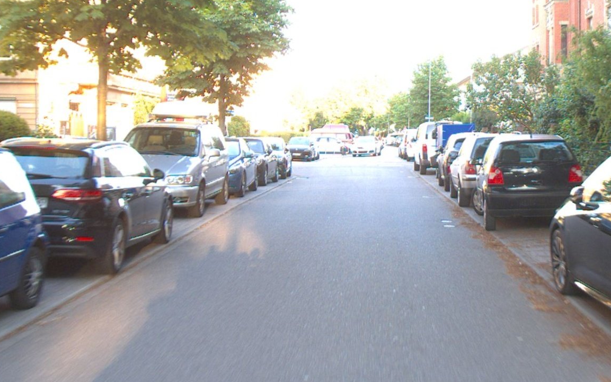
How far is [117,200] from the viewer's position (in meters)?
9.89

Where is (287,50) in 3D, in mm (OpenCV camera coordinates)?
(-699, -5193, 33115)

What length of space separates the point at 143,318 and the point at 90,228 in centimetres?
211

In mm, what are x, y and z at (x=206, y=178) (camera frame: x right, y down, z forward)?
(-1846, -234, 16382)

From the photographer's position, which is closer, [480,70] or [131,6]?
[131,6]

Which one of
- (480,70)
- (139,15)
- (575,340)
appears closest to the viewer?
(575,340)

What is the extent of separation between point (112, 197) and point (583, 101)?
1591 centimetres

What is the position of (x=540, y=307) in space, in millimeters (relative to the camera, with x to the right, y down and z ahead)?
(2145, 1020, 7727)

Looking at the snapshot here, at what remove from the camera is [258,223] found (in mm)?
15212

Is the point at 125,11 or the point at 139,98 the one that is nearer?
the point at 125,11

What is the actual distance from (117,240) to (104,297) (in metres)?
1.28

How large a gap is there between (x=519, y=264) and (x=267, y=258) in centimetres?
310

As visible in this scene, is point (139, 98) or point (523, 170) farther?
point (139, 98)

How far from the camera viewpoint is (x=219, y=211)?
17.4 metres

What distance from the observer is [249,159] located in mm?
22438

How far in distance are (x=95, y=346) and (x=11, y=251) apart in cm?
127

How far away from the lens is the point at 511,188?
13179 millimetres

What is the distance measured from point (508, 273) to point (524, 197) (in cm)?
351

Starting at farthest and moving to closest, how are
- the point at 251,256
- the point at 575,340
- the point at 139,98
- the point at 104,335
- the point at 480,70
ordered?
the point at 139,98, the point at 480,70, the point at 251,256, the point at 104,335, the point at 575,340

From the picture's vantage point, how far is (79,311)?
26.6 feet

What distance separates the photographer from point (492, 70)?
118 feet

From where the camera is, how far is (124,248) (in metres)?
10.2

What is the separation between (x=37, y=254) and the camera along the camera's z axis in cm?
805
